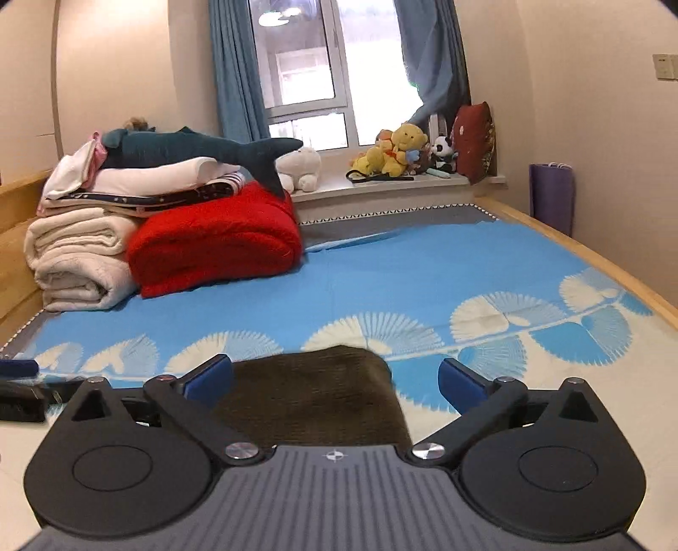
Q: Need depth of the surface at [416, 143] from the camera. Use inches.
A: 57.8
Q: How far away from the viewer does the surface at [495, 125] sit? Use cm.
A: 123.6
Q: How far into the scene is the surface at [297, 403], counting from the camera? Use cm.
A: 40.8
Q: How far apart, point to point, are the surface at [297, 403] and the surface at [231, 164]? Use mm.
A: 938
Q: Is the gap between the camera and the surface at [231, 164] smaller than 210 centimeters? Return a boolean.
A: true
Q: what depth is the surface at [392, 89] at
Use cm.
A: 195.4
